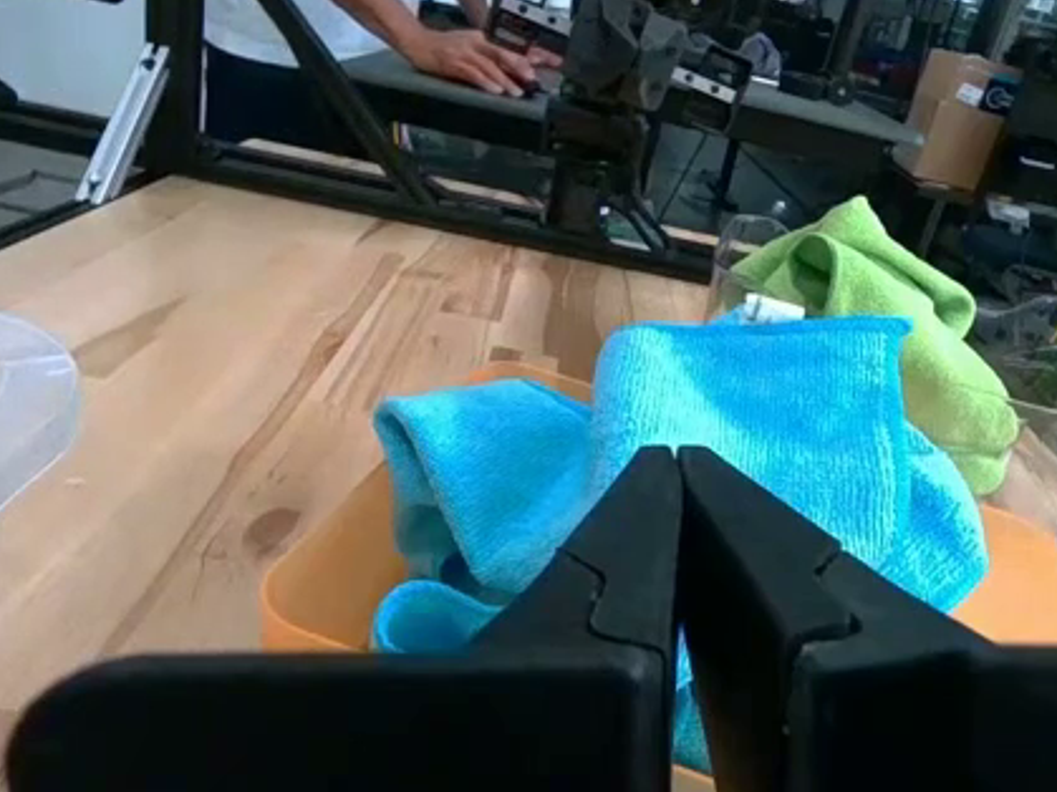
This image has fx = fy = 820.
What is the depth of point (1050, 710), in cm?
3.5
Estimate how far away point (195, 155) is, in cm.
71.7
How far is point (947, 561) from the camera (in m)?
0.25
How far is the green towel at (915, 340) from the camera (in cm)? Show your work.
Real size ≈ 16.0 cm
Opposite edges: (797, 231), (1015, 433)
Size in the image = √((1015 − 797)² + (433 − 231)²) = 297 px
Depth = focal length × real size / size in the image = 820 × 16.0 / 297 = 44.2 cm
